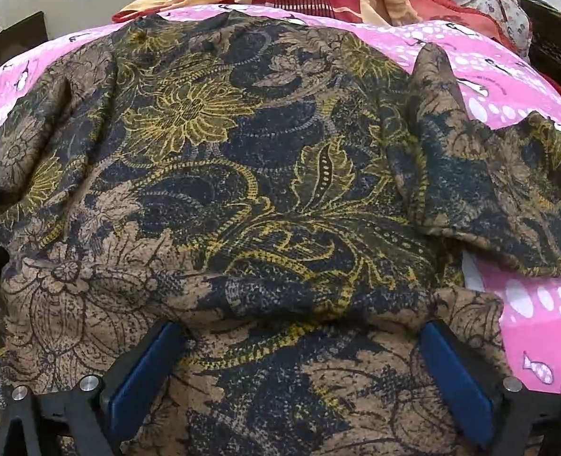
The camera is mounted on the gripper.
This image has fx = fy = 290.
Find the distance between the spot at pixel [328, 52] and the camera. Answer in m. Answer in a sentence.
=> It's about 0.199 m away.
The spot at pixel [532, 191]: more than 0.32 m from the lens or not? Reply YES or NO.
=> NO
The spot at pixel [255, 310] and the spot at pixel [93, 224]: which is further from the camera? Answer in a sentence.
=> The spot at pixel [93, 224] is the more distant one.
How far back from the lens is the spot at pixel [168, 409], in m? Tell me briefly.
=> Depth: 0.084 m.
